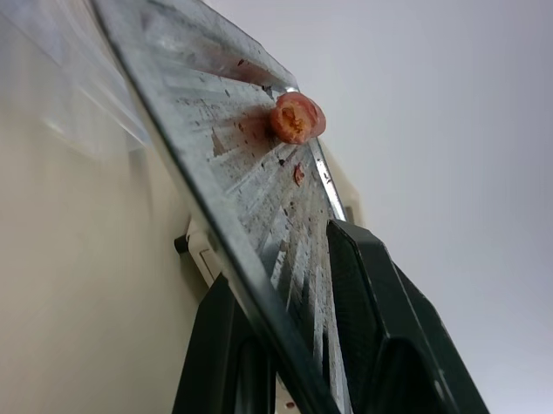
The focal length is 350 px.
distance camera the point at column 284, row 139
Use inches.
5 inches
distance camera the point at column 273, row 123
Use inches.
5 inches
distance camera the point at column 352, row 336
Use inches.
3 inches
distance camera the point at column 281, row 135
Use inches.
5 inches
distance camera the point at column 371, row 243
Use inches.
3 inches
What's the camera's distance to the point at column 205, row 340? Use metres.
0.06 metres
